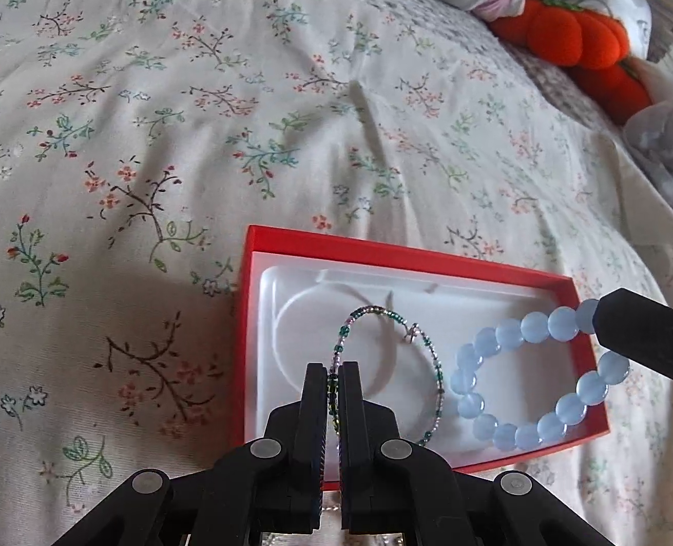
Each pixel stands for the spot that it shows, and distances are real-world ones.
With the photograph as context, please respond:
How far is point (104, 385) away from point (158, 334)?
0.035 meters

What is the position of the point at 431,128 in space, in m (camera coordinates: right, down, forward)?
(0.092, -0.140, 0.338)

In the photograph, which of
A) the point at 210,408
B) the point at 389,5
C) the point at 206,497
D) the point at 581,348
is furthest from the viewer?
the point at 389,5

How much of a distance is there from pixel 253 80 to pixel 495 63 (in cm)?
33.3

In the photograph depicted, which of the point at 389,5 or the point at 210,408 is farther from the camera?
the point at 389,5

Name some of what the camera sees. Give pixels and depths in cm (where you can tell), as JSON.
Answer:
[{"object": "red box", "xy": [562, 278], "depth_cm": 18.6}, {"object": "bed", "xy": [183, 104], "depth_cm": 22.8}, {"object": "thin bead bracelet", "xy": [436, 363]}, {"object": "blue bracelet", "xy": [532, 325]}]

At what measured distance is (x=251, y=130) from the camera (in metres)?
0.231

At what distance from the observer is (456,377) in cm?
15.3

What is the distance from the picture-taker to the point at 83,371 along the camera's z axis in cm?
13.0

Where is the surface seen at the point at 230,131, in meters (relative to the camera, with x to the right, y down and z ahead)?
(-0.068, -0.091, 0.224)

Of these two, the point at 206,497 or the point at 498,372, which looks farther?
the point at 498,372

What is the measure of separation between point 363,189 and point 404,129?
106 mm

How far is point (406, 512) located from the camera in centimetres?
6.5

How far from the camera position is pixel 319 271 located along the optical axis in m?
0.156

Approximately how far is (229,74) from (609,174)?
0.525m

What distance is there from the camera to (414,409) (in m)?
0.146

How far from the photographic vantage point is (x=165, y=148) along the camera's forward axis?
0.645 feet

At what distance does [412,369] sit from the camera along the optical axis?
154mm
